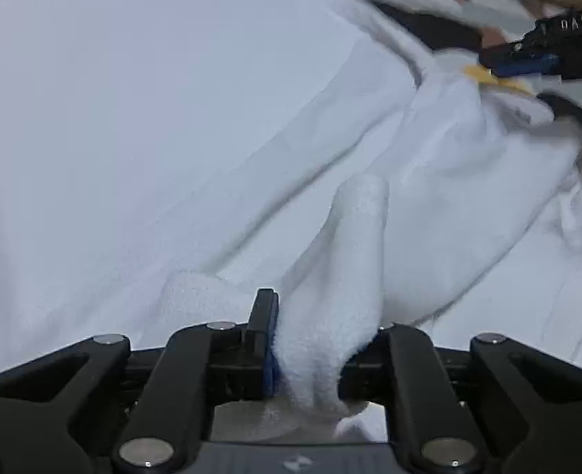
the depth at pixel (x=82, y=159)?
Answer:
0.276 meters
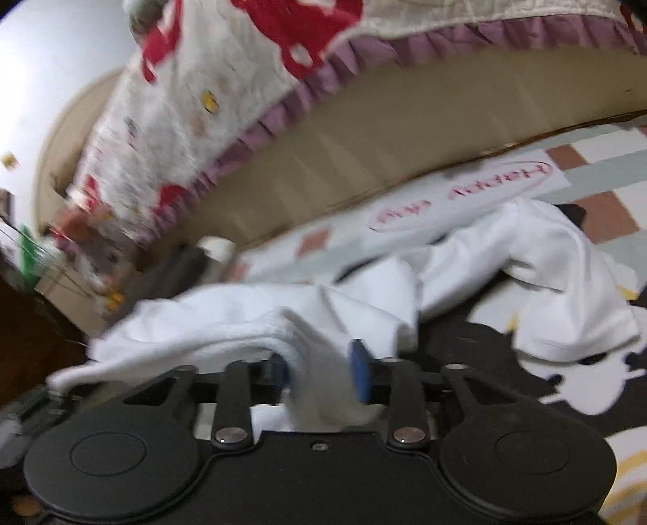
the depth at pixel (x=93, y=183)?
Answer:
0.754 meters
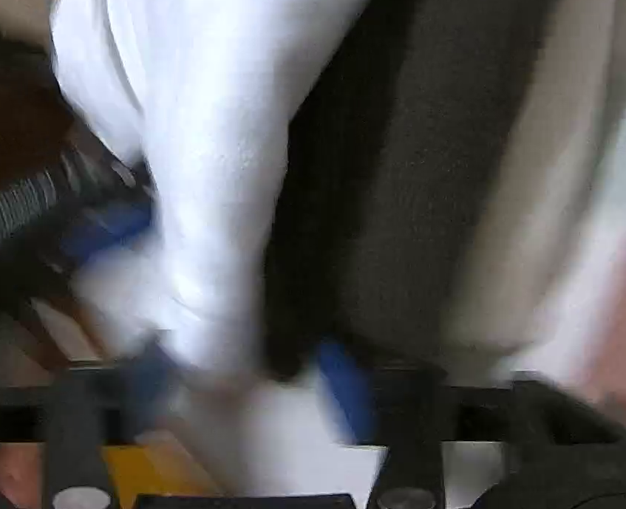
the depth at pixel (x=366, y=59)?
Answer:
0.162 meters
